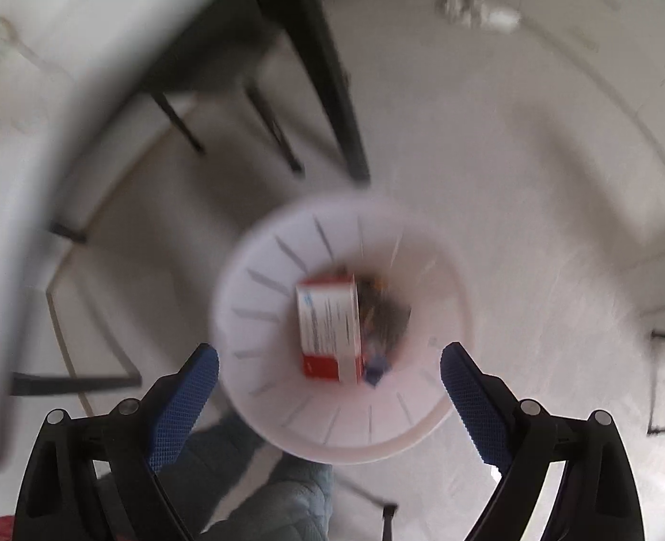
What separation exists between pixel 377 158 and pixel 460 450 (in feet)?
2.69

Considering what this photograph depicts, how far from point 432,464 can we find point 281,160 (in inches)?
36.78

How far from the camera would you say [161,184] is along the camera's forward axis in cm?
84.5

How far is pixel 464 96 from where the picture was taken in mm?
761

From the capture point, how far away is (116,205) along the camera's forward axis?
0.87 metres

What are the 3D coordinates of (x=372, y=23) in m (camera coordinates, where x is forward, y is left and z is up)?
(0.868, -0.162, 0.985)

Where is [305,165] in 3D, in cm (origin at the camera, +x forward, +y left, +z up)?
(76.8, 7.2, 28.5)

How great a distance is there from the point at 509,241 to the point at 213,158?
898 mm

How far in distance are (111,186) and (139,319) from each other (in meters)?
0.57

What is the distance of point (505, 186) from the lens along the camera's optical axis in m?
0.70

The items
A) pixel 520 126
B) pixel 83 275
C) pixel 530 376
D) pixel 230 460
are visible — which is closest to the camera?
pixel 230 460

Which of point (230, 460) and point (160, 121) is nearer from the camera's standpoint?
point (230, 460)

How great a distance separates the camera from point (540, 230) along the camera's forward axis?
0.67 metres

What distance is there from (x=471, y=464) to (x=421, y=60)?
127.8 cm

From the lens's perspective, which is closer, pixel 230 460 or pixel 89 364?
pixel 230 460

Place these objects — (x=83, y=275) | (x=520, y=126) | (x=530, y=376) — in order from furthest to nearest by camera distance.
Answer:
(x=83, y=275)
(x=520, y=126)
(x=530, y=376)

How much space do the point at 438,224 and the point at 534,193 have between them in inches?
13.07

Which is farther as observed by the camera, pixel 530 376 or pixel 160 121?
pixel 160 121

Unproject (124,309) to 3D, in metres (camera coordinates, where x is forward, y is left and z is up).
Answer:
(0.783, 0.675, -0.128)

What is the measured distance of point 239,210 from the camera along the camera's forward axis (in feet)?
2.54

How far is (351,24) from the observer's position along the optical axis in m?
0.88

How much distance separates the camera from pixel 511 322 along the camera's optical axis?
0.65 meters

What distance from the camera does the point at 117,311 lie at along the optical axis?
2.582 ft
